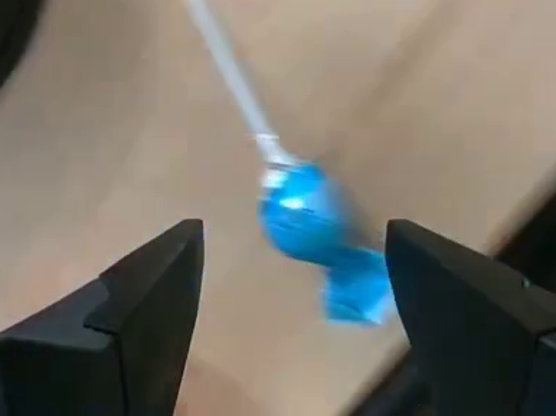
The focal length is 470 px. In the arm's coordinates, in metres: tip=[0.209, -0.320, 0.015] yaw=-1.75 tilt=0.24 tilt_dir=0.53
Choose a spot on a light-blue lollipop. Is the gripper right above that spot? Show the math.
Light-blue lollipop: pixel (301, 218)
Spot straight below the gripper: (305, 230)
Offset right in the picture ≈ -0.002 m
Offset up in the picture ≈ 0.003 m
Picture right, in the arm's axes = (cos(yaw), sin(yaw)) = (cos(-1.75), sin(-1.75)) = (-0.178, -0.984)
Picture up, in the arm's axes = (-sin(yaw), cos(yaw)) = (0.984, -0.178)
Move = offset right × picture right + offset up × picture up = -0.002 × (-0.178, -0.984) + 0.003 × (0.984, -0.178) = (0.003, 0.001) m
New position = tip + move = (0.209, -0.320) + (0.003, 0.001) = (0.212, -0.319) m
Distance to move = √(0.003² + 0.001²) = 0.003 m
Lined up (within 0.02 m)? 0.003 < 0.02, so yes
